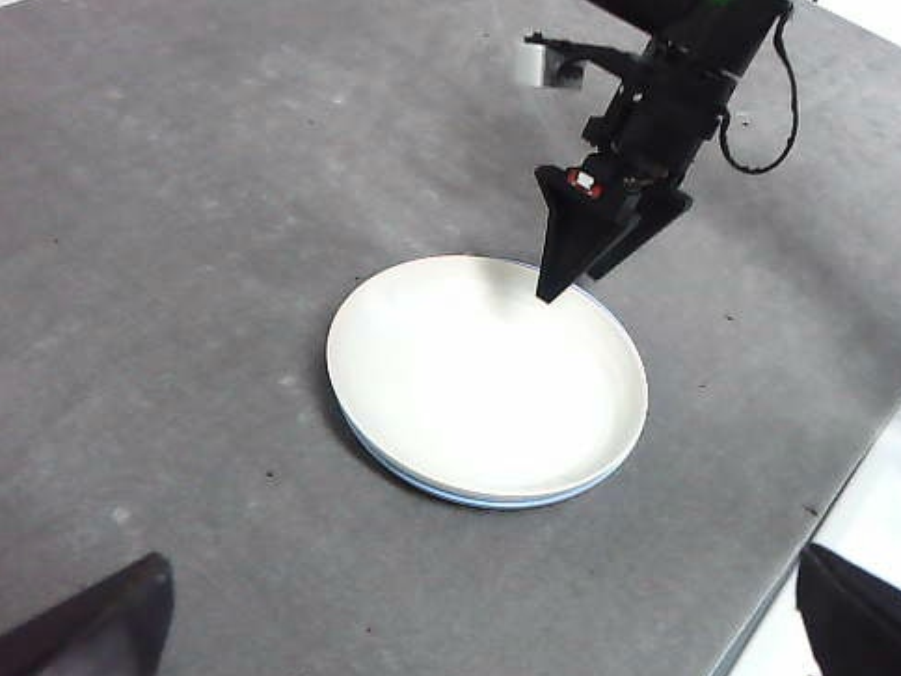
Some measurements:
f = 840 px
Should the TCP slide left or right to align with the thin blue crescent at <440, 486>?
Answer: left
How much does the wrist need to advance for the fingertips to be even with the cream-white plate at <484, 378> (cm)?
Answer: 40.3 cm
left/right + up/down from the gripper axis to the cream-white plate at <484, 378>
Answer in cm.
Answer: left: 0.4 cm / down: 12.5 cm
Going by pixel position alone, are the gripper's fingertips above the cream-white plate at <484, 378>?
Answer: no
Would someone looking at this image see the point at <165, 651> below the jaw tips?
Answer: yes
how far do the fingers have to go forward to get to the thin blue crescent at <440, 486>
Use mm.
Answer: 326 mm
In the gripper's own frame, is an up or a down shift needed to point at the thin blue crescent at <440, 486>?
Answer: down
